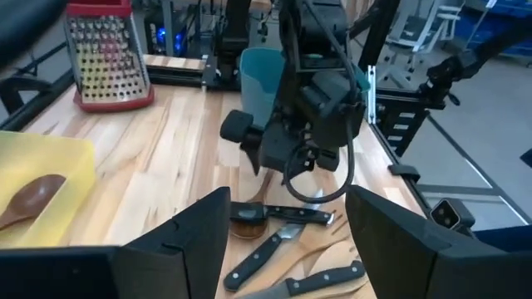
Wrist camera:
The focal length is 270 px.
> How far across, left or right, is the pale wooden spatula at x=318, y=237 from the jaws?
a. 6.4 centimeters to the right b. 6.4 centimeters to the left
a.
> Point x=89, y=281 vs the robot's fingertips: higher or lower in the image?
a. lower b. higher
a.
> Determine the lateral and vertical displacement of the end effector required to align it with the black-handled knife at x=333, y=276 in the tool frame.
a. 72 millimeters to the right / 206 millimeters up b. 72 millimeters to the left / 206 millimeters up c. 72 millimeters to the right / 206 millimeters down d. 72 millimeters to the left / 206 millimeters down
c.
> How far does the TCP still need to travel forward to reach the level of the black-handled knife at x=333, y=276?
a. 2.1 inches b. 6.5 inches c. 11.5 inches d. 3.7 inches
b.
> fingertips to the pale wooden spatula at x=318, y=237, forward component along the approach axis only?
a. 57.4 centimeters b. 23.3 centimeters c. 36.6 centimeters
b.
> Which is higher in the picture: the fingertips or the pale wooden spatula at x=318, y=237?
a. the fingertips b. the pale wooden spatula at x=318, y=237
a.
